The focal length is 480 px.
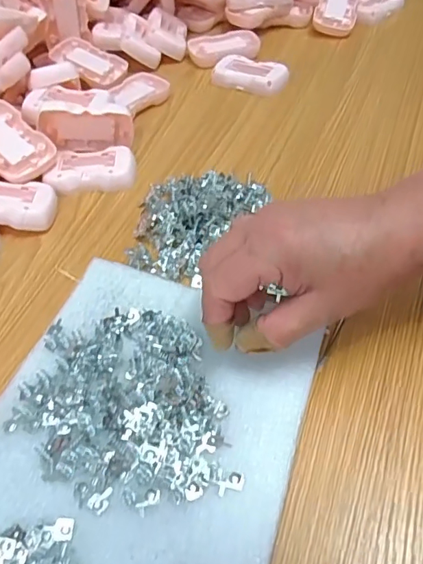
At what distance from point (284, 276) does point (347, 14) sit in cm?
55.9

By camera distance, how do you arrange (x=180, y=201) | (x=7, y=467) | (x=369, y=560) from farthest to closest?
1. (x=180, y=201)
2. (x=7, y=467)
3. (x=369, y=560)

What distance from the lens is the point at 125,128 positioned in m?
0.486

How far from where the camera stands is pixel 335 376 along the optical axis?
12.48 inches

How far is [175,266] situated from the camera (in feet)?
1.259

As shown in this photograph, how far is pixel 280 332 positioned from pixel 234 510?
99 mm

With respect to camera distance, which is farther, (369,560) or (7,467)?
(7,467)

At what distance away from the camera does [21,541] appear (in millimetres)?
251

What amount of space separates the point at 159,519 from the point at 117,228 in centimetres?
25.3

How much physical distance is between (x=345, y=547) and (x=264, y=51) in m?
0.611

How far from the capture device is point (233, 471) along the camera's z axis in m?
0.270

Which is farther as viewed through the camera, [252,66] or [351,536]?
[252,66]

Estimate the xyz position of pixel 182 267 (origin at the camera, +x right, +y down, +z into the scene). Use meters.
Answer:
(-0.023, -0.011, 0.382)

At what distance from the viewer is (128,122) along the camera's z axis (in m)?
0.481

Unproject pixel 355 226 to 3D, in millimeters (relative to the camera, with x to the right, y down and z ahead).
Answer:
(78, -30, 262)

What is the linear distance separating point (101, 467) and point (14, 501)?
51 mm

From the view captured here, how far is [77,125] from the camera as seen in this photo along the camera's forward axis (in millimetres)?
466

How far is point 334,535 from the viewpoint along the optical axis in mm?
256

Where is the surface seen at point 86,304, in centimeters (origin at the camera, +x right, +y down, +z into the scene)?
(-9.3, 1.7, 35.9)

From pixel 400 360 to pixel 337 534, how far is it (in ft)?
0.397

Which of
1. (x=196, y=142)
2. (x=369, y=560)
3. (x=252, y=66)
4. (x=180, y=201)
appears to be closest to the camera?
(x=369, y=560)

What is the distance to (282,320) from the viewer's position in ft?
0.911

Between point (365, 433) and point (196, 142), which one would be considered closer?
point (365, 433)
